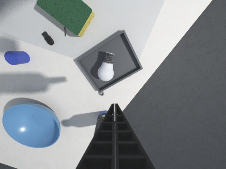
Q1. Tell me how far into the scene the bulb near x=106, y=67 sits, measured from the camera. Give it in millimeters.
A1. The bulb near x=106, y=67 sits about 238 millimeters away.

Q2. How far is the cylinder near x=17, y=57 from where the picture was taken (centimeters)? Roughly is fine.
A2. Roughly 24 centimeters.

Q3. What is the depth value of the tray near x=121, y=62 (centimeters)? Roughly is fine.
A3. Somewhere near 27 centimeters.

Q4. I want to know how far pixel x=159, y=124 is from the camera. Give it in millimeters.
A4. Looks like 1447 millimeters.

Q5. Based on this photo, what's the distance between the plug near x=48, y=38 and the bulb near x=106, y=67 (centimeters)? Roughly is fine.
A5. roughly 17 centimeters

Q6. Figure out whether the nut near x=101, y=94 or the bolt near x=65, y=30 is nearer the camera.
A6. The closer one is the bolt.

